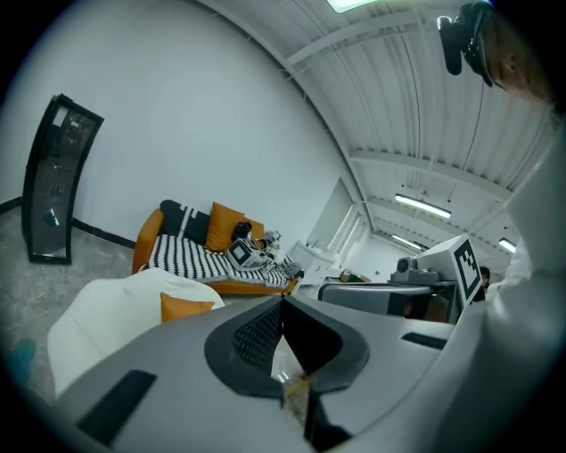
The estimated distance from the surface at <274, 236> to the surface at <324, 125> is 2.02 meters.
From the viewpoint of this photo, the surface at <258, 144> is 1.45 meters away.
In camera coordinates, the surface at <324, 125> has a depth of 1.91 meters.
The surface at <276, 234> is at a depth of 1.89 meters.
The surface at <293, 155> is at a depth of 1.81 meters.
